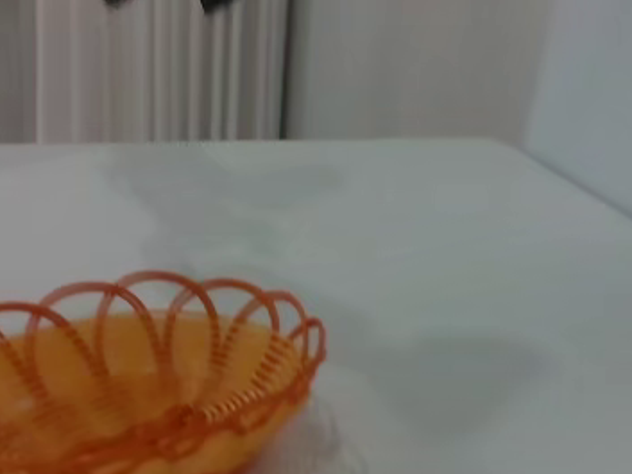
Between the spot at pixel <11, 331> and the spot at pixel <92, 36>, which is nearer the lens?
spot at pixel <11, 331>

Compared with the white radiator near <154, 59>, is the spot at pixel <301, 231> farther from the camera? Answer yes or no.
no

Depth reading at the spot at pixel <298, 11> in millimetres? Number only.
1746

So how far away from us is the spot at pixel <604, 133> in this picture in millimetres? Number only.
783

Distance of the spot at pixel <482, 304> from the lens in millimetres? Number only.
573

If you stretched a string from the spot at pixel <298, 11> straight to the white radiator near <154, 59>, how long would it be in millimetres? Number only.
240

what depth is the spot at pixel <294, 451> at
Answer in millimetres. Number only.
421

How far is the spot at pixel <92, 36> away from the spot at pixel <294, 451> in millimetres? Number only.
1362

